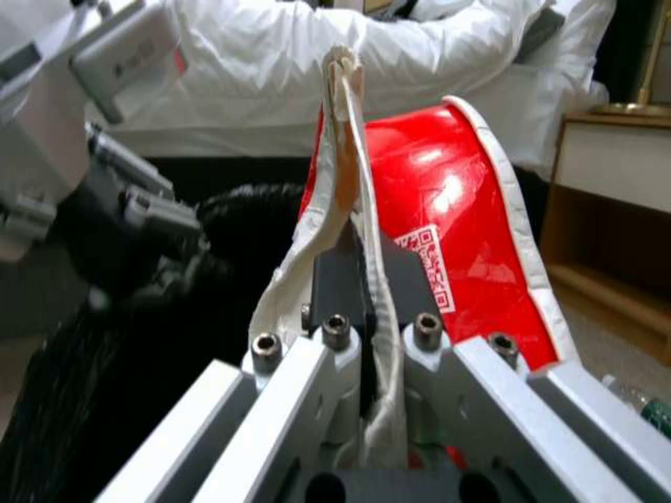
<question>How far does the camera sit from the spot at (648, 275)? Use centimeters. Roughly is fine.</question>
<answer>108 cm</answer>
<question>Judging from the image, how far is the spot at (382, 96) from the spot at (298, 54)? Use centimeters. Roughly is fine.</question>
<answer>20 cm</answer>
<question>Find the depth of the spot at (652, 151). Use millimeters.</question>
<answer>834 mm</answer>
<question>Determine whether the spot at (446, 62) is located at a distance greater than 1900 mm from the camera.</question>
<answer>no</answer>
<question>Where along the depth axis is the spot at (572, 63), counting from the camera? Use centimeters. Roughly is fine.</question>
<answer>105 cm</answer>
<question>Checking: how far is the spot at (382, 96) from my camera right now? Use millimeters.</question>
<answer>737 mm</answer>
